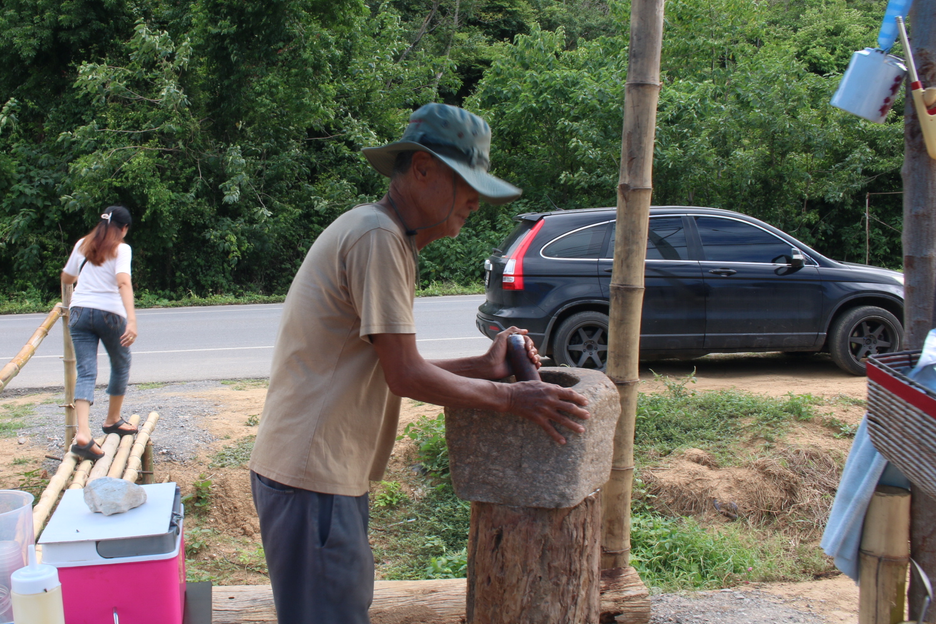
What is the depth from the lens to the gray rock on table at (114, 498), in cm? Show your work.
Edge pixels: (84, 501), (143, 489)
Actual size parallel to the image plane ≈ 15.3 cm
Size in the image = √((143 - 84)² + (501 - 489)²) = 60 px
Focal length ≈ 780 px
Depth = focal length × actual size / size in the image = 780 × 15.3 / 60 = 198.9 cm
